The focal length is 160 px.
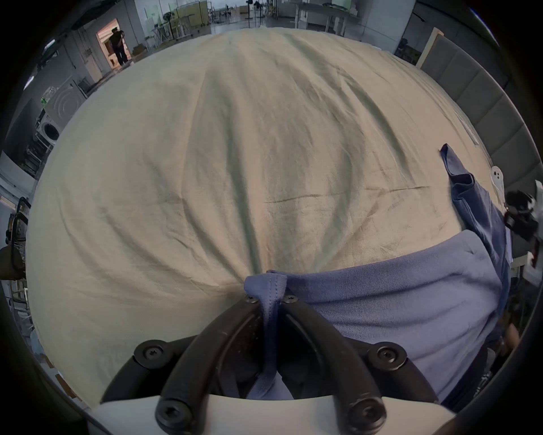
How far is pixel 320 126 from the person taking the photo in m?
0.126

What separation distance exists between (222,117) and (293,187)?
0.096 m

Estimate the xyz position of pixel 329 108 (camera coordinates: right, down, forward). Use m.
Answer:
(0.059, -0.113, 0.135)

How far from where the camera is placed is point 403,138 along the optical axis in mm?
128

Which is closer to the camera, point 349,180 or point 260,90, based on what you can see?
point 349,180

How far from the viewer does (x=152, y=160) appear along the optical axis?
0.368ft

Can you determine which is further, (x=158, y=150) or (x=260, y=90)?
(x=260, y=90)

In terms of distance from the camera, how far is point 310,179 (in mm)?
109

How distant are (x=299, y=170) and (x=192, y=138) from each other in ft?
0.314

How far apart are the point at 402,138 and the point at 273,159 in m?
0.155

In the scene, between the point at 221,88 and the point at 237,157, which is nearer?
the point at 237,157

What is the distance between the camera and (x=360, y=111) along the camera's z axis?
0.440ft

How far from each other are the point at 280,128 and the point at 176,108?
0.124 m

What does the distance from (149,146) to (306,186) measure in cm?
15.1

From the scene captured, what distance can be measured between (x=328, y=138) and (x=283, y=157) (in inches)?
1.89

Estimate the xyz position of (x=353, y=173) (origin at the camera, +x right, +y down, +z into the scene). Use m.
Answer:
(0.064, -0.035, 0.113)

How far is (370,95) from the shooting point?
15.0 cm

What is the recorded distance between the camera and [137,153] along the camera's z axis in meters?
0.115

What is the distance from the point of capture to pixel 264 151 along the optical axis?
11.5 cm

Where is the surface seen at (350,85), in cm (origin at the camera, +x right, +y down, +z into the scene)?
(11.1, -18.5, 15.8)

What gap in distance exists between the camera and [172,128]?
0.123m
